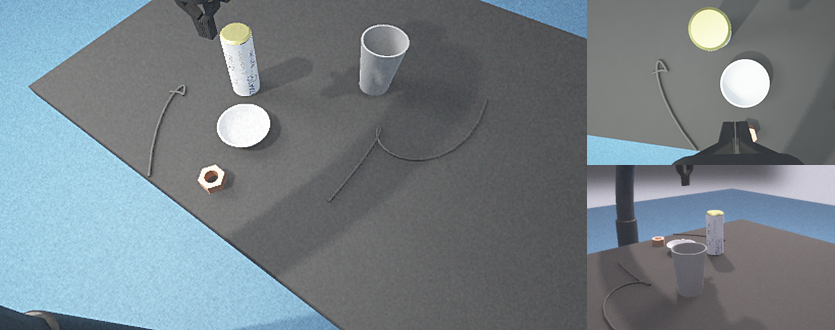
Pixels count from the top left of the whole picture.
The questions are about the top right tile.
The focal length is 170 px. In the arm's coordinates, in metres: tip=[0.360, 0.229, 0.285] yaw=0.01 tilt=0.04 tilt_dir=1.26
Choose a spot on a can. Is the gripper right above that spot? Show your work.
Can: at (709, 28)
Going straight down, the gripper lands at: (732, 80)
Error right in the image ~ -0.026 m
Error up in the image ~ 0.093 m
Image right, in the arm's axes = (cos(yaw), sin(yaw)) = (cos(0.01), sin(0.01)) = (1.000, 0.010)
Image up, in the arm's axes = (-sin(yaw), cos(yaw)) = (-0.010, 1.000)
Move = error right * image right + error up * image up = -0.026 * (1.000, 0.010) + 0.093 * (-0.010, 1.000) = (-0.027, 0.093) m
Target = tip + move = (0.360, 0.229) + (-0.027, 0.093) = (0.333, 0.322) m
Distance to move = sqrt((-0.027)**2 + 0.093**2) = 0.097 m
Lined up (within 0.02 m)? 0.097 >= 0.02, so no
